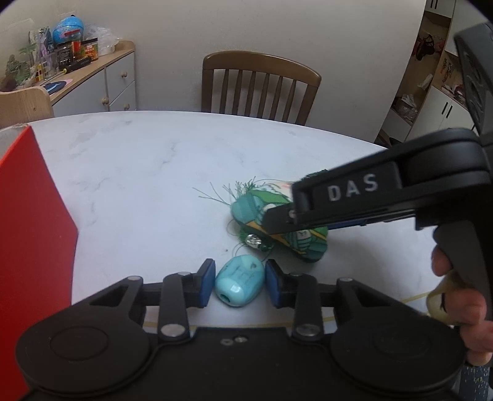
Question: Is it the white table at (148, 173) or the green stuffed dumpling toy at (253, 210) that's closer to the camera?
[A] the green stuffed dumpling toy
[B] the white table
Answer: [A]

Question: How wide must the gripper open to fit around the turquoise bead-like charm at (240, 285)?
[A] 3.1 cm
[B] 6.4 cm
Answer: [A]

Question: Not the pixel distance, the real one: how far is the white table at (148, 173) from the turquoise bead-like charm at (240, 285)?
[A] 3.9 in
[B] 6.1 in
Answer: [B]

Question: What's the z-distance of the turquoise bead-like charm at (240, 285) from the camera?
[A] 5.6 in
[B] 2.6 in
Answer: [A]

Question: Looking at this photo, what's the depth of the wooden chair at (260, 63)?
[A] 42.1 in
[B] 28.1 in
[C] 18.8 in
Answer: [B]

